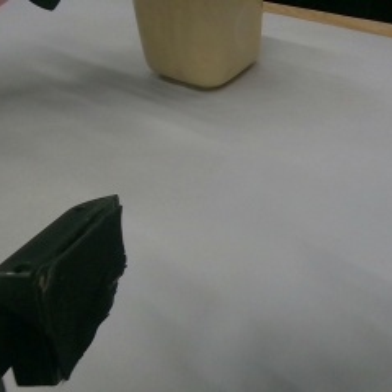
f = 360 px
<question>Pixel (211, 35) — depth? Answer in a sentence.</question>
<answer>The distance between the lens and pixel (211, 35) is 25.5 centimetres.</answer>
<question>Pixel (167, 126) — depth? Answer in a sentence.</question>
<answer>The distance between the lens and pixel (167, 126) is 26.1 centimetres.</answer>
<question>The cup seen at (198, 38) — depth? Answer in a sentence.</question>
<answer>The distance between the lens and the cup seen at (198, 38) is 25.7 centimetres.</answer>
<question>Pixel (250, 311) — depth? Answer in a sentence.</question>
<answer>The distance between the lens and pixel (250, 311) is 15.4 centimetres.</answer>
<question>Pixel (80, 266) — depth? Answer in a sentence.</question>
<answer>The distance between the lens and pixel (80, 266) is 7.3 centimetres.</answer>
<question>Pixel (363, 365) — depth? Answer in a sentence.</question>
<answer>The distance between the lens and pixel (363, 365) is 13.2 centimetres.</answer>
